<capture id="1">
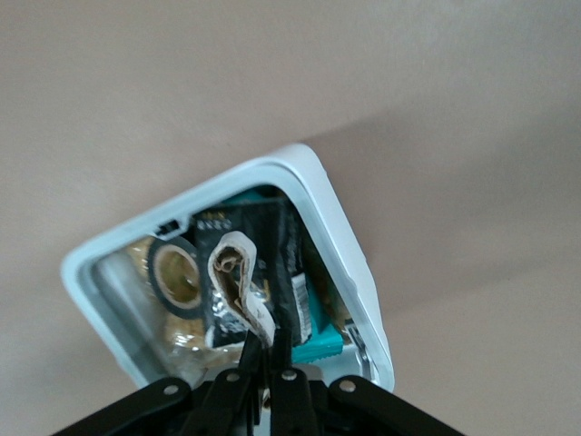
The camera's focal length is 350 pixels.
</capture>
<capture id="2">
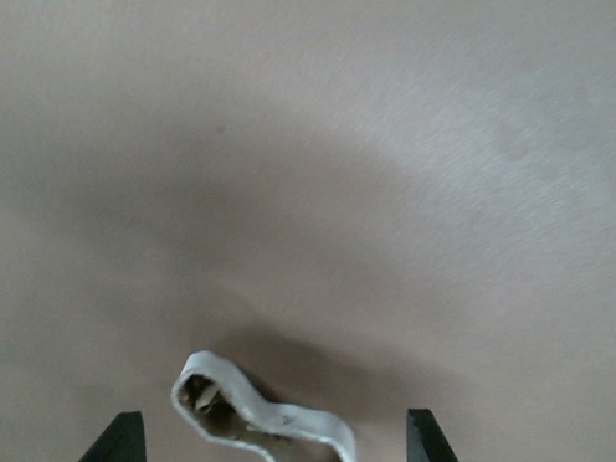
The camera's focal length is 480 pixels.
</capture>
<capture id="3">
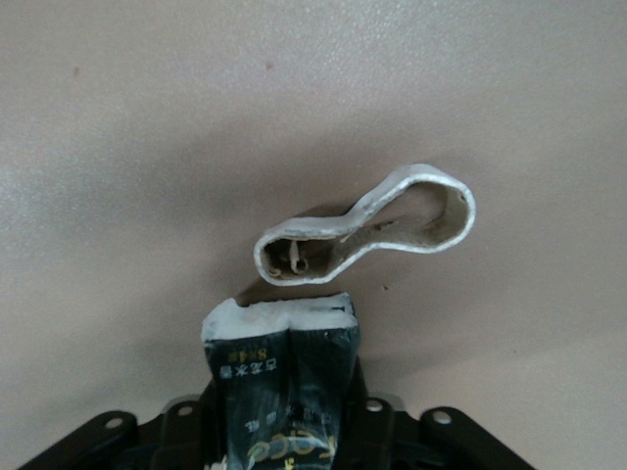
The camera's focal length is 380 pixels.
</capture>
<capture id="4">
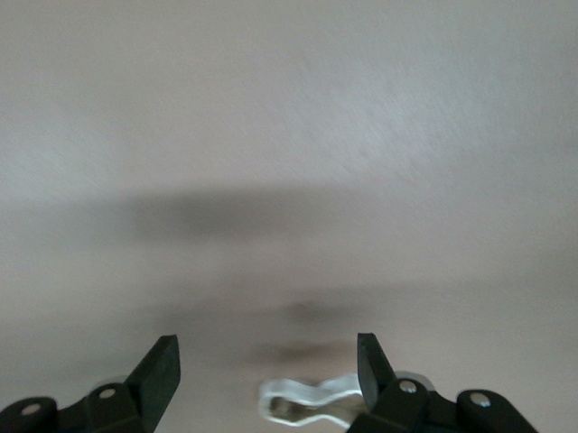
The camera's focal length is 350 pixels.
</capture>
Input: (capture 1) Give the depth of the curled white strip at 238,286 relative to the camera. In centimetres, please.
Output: approx. 14.3cm
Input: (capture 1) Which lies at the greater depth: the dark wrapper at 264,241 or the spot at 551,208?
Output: the spot at 551,208
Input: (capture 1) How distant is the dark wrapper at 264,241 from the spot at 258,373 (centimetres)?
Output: approx. 7.0cm
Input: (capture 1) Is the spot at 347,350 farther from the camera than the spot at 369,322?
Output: yes
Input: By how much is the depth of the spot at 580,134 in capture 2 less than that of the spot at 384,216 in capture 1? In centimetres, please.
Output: 12.6cm
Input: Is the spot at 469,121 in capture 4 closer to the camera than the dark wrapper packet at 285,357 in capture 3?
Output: no
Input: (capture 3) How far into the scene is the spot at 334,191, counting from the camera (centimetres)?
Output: approx. 12.9cm
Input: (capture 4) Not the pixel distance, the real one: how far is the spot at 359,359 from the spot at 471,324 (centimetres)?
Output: approx. 10.5cm
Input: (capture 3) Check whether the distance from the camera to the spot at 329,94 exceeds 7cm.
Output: yes
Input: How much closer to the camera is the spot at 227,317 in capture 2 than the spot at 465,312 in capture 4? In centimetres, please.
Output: 4.3cm
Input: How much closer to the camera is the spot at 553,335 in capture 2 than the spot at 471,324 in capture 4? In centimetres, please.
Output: 5.0cm
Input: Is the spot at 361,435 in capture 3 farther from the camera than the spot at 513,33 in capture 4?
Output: no
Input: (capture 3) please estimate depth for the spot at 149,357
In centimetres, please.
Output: approx. 15.2cm
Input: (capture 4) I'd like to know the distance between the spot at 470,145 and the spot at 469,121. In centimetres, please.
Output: approx. 1.4cm
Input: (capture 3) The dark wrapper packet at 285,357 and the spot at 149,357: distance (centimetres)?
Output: approx. 6.7cm
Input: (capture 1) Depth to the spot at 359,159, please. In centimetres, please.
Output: approx. 26.7cm
